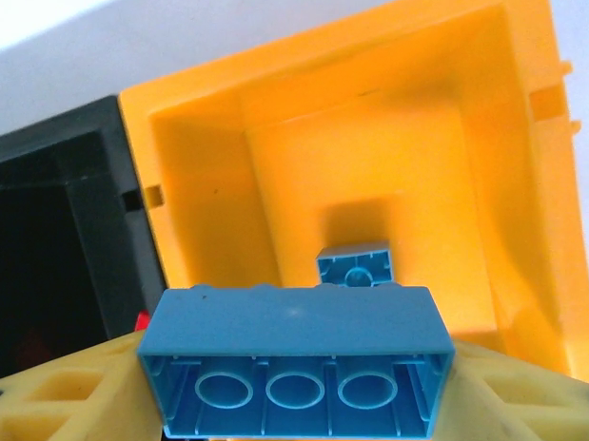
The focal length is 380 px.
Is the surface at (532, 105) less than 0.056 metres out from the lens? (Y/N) N.
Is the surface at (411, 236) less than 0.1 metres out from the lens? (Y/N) N.
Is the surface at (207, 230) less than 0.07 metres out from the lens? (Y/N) N.
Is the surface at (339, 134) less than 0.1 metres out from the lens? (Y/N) N.
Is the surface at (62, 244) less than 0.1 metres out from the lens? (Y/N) N.
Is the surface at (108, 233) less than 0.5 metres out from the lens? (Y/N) Y.
